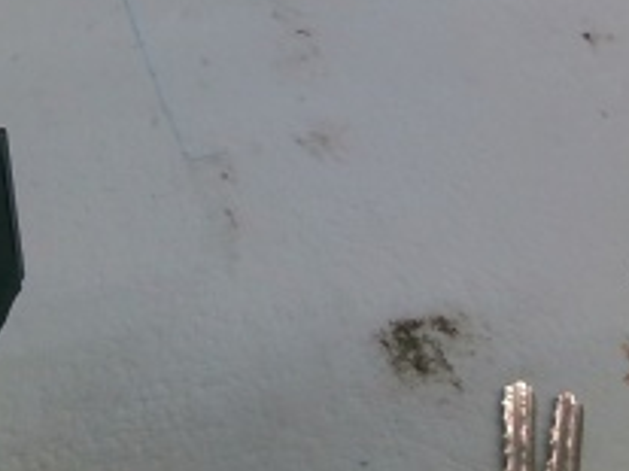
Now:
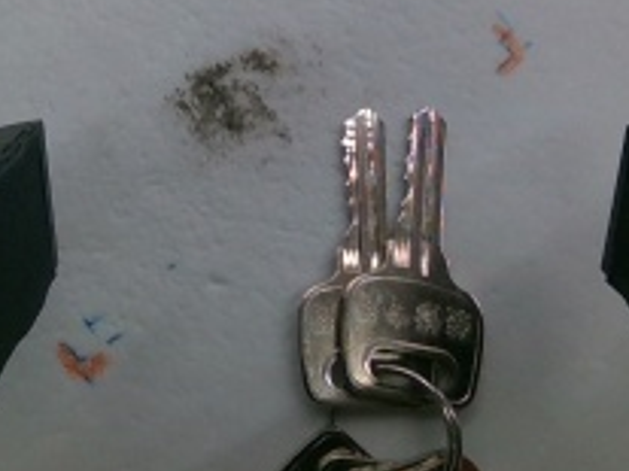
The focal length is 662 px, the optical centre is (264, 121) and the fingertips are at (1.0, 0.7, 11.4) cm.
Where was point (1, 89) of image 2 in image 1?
[256, 296]
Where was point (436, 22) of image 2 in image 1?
[578, 329]
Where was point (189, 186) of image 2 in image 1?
[383, 405]
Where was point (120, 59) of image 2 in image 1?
[343, 297]
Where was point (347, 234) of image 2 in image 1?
out of view
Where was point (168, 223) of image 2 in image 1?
[364, 428]
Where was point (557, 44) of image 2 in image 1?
out of view
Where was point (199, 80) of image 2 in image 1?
[398, 327]
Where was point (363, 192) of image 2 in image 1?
[516, 445]
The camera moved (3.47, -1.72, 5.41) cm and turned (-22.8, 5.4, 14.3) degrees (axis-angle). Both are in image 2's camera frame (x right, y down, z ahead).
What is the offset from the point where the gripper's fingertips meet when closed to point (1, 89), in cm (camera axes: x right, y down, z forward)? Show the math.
Match in image 1: (256, 296)
Lens distortion: small
Corrected for the turn = (256, 296) rotated by (22.8, -5.4, -14.3) degrees = (204, 35)
Parallax in x = 204 - 1 = 203 px
Pixels from centre = 204 - 264 = -60 px
Depth = (focal length * move right - pixels from centre * move ahead) / parallax = (662 * 3.47 - (-60) * 5.41) / 203 = (2297.14 - (-324.6)) / 203 = 2621.74 / 203 = 12.9 cm
Right of the camera = (x - centre x) * depth / focal length = (1 - 264) * 12.9 / 662 = -5.1 cm
Down from the camera = (y - centre y) * depth / focal length = (89 - 121) * 12.9 / 662 = -0.6 cm
From the fingertips = (right, down, depth) - fingertips = (-5.1, -0.6, 12.9) - (1.0, 0.7, 11.4) = (-6.1, -1.3, 1.5) cm
Would closing now pinch that exact spot? no
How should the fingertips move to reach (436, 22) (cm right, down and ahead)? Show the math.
Match in image 1: (578, 329)
Lens distortion: small
Corrected for the turn = (578, 329) rotated by (22.8, -5.4, -14.3) degrees = (506, -12)
Parallax in x = 506 - 436 = 70 px
Pixels from centre = 506 - 264 = 242 px
Depth = (focal length * move right - pixels from centre * move ahead) / parallax = (662 * 3.47 - 242 * 5.41) / 70 = (2297.14 - 1309.22) / 70 = 987.92 / 70 = 14.1 cm
Right of the camera = (x - centre x) * depth / focal length = (436 - 264) * 14.1 / 662 = 3.7 cm
Down from the camera = (y - centre y) * depth / focal length = (22 - 121) * 14.1 / 662 = -2.1 cm
From the fingertips = (right, down, depth) - fingertips = (3.7, -2.1, 14.1) - (1.0, 0.7, 11.4) = (2.7, -2.8, 2.7) cm
Would closing now pinch that exact spot? no
